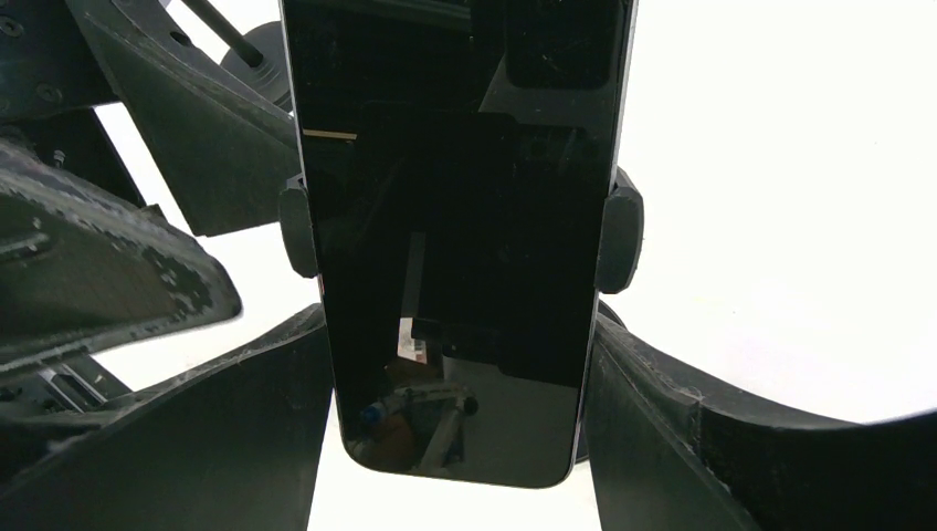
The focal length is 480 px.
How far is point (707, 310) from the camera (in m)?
0.288
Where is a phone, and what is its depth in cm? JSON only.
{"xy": [460, 93], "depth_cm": 10.0}
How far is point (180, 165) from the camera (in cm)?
15.7
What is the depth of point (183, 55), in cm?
14.9
